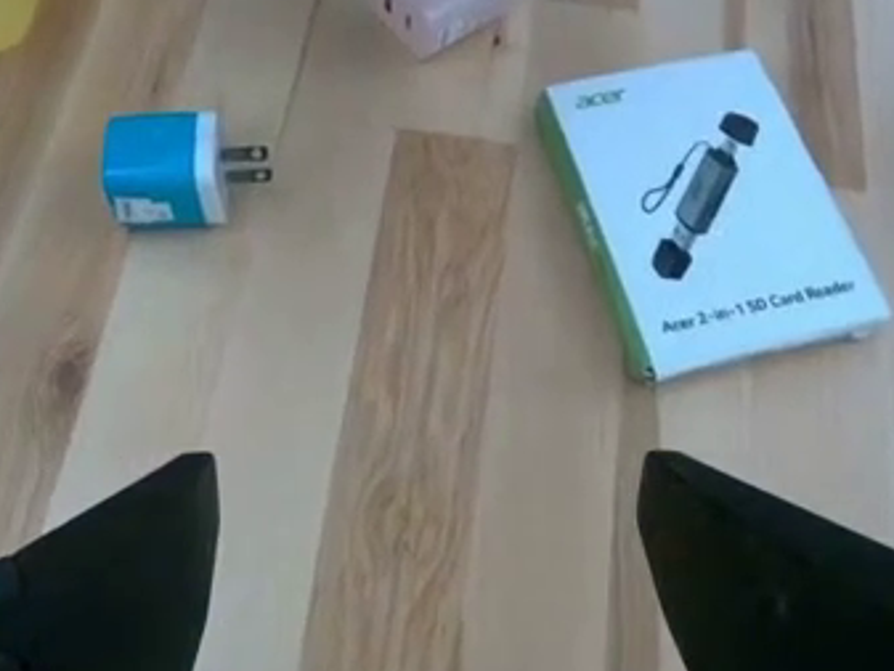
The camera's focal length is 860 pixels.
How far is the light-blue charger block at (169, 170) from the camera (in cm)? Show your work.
Physical size ≈ 5.9 cm
Endpoints: (101, 173), (268, 166)
Size in the image = sqrt((268 - 101)^2 + (173 - 166)^2) = 167 px
Distance from the camera = focal length * physical size / size in the image = 860 * 5.9 / 167 = 30.4 cm
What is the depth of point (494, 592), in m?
0.266
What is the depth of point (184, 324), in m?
0.302
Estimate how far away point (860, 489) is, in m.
0.279
